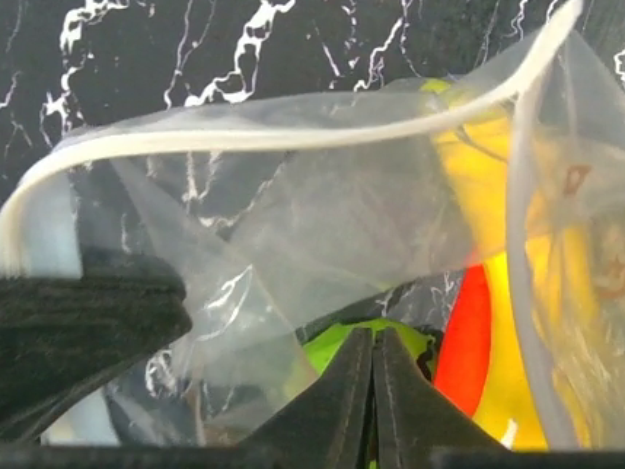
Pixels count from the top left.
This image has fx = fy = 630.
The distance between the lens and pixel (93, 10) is 408 millimetres.
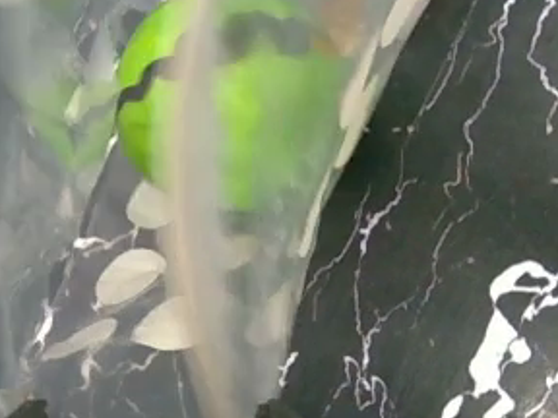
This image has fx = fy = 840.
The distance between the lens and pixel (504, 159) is 309 millimetres.
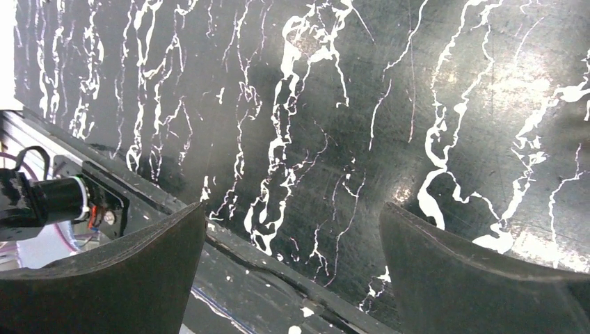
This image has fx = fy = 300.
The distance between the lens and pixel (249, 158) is 294 millimetres.
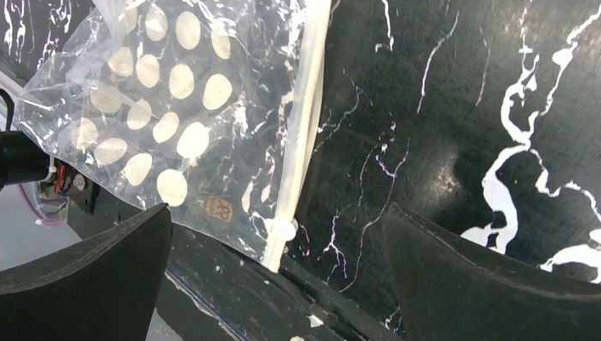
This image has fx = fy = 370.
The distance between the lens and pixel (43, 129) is 420 millimetres.
